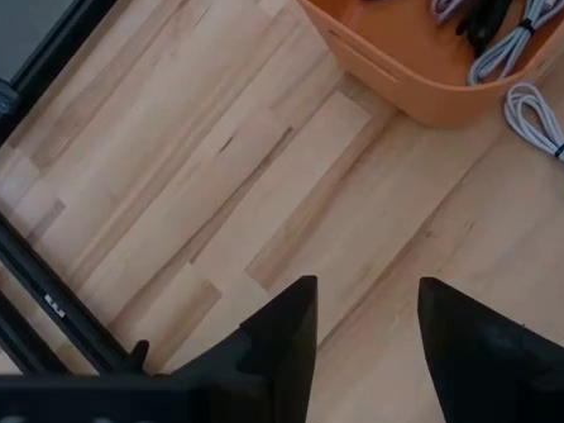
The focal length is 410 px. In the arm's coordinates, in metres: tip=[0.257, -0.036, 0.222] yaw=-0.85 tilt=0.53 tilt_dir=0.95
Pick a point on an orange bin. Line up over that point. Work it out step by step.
Orange bin: pixel (390, 24)
Going straight down, the gripper lands at: (386, 295)
Offset right in the picture ≈ 0.009 m
Offset up in the picture ≈ 0.239 m
Picture right, in the arm's axes = (cos(yaw), sin(yaw)) = (cos(-0.85), sin(-0.85)) = (0.660, -0.751)
Picture up, in the arm's axes = (-sin(yaw), cos(yaw)) = (0.751, 0.660)
Move = offset right × picture right + offset up × picture up = 0.009 × (0.660, -0.751) + 0.239 × (0.751, 0.660) = (0.185, 0.151) m
Target = tip + move = (0.257, -0.036) + (0.185, 0.151) = (0.442, 0.115) m
Length of the move = √(0.185² + 0.151²) = 0.239 m
Lined up before moving (within 0.02 m)? 0.239 ≥ 0.02, so no
